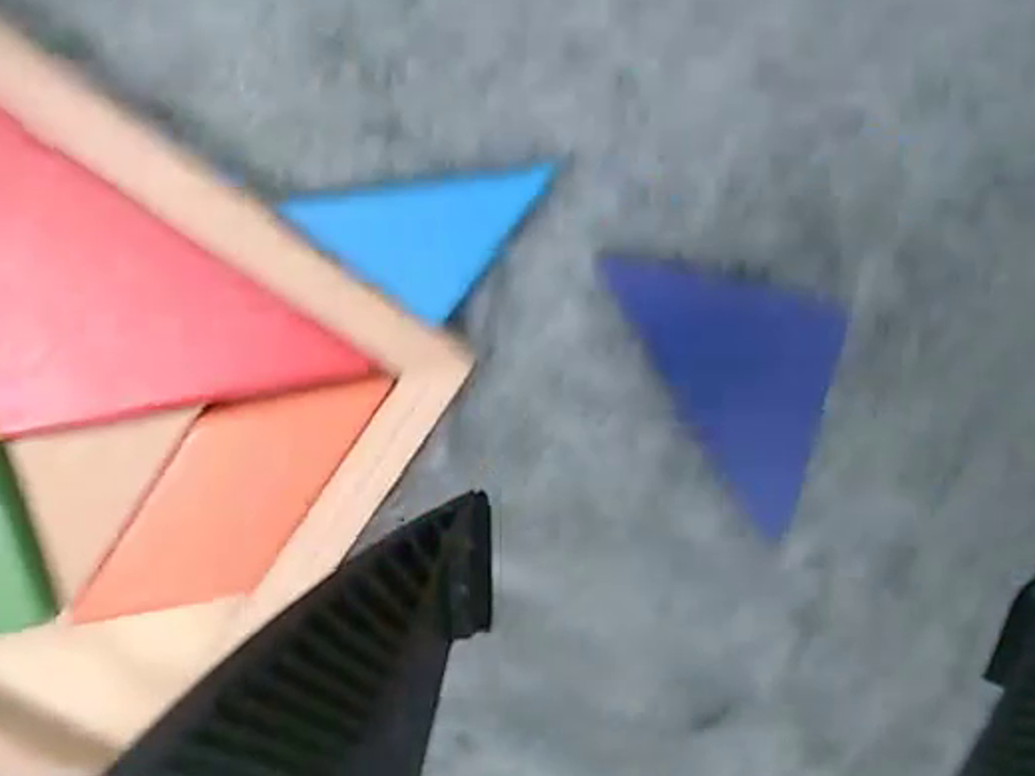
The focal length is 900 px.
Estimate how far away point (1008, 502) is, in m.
0.188
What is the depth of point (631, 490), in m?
0.180
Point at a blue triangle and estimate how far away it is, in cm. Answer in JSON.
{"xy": [418, 239], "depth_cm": 15.7}
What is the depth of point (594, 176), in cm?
16.5
